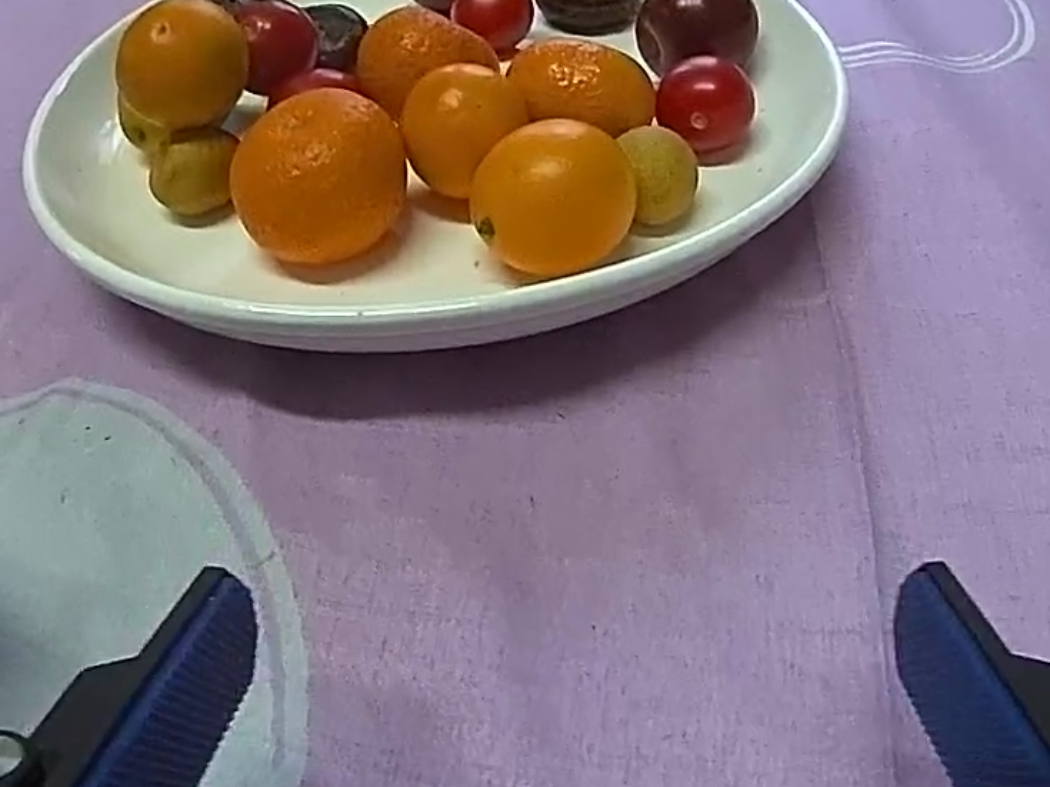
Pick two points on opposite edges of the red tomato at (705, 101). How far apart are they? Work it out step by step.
Real span ≈ 2.9 cm
Edge pixels: (668, 70), (745, 135)
Span in pixels = √((745 − 668)² + (135 − 70)²) = 101 px
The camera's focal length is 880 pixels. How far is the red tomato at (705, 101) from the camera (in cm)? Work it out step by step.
Distance = focal length × real span / span in pixels = 880 × 2.9 / 101 = 25.3 cm
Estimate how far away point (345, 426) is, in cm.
19.3
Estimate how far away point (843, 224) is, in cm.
24.1
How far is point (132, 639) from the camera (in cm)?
15.3
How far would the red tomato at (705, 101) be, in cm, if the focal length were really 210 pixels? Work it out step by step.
Distance = focal length × real span / span in pixels = 210 × 2.9 / 101 = 6.0 cm
